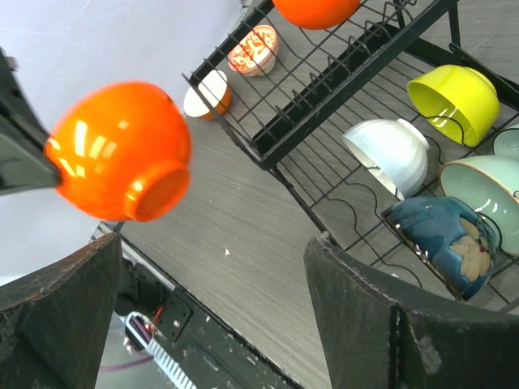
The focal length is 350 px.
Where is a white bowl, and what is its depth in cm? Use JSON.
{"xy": [389, 153], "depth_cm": 40.7}
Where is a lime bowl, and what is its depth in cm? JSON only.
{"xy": [456, 98], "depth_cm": 38.9}
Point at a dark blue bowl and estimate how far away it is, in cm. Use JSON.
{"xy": [447, 238], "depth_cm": 33.2}
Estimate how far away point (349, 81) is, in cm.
31.9
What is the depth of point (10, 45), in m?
0.656
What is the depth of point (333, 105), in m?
0.328
